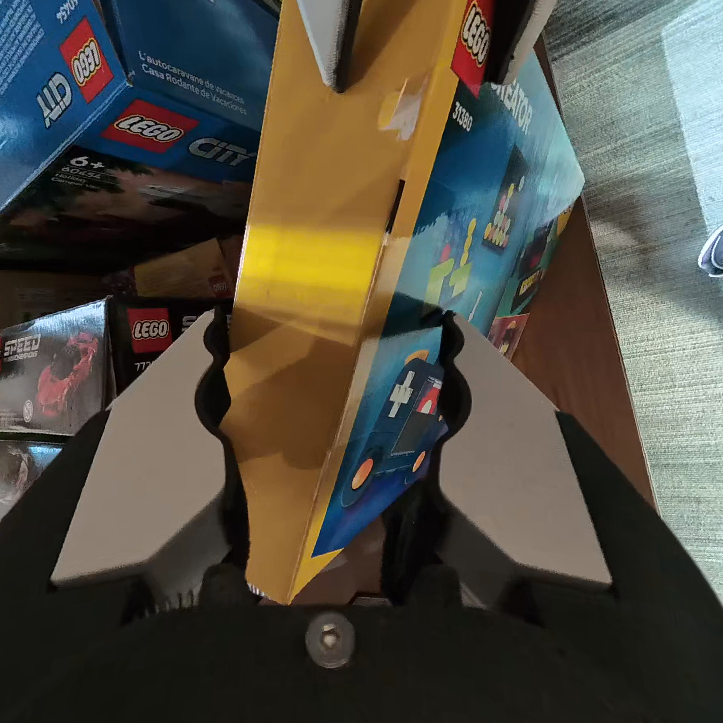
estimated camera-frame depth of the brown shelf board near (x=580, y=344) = 316 mm
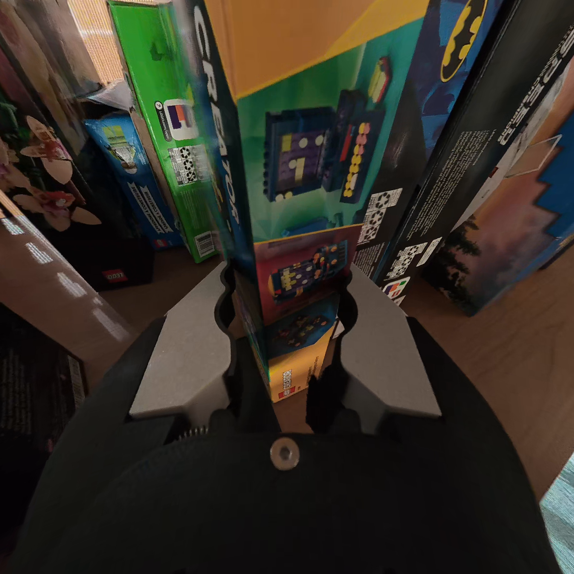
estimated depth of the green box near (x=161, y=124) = 205 mm
